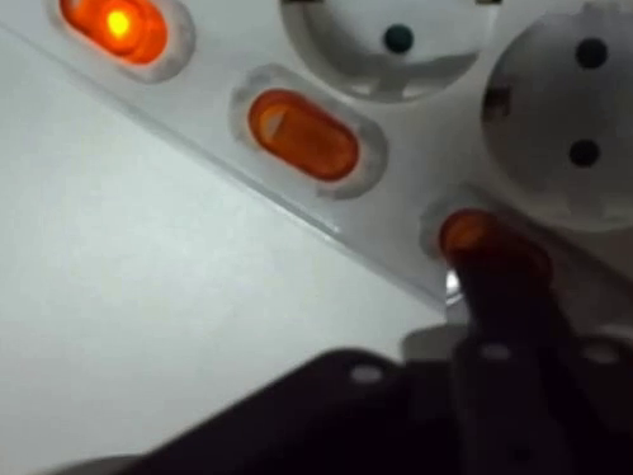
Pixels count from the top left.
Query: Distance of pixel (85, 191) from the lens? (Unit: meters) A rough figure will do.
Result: 0.23 meters
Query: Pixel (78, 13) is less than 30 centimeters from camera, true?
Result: Yep
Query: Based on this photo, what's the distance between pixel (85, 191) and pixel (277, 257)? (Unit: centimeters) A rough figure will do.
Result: 5 centimeters
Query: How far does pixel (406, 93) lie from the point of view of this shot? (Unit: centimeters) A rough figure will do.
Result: 17 centimeters
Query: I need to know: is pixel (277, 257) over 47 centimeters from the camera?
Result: Nope
